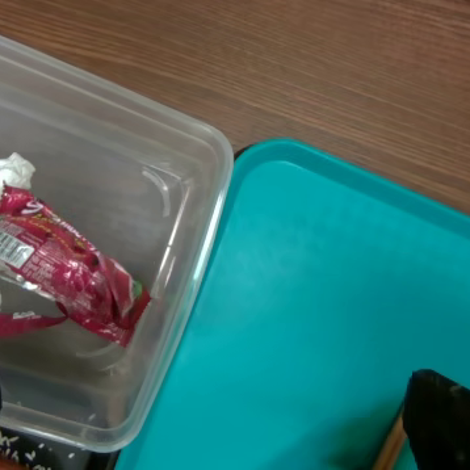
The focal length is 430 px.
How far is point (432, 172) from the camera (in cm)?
37.3
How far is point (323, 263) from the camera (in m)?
0.351
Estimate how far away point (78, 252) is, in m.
0.267
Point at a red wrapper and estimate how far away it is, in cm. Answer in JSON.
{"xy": [34, 242], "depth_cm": 25.1}
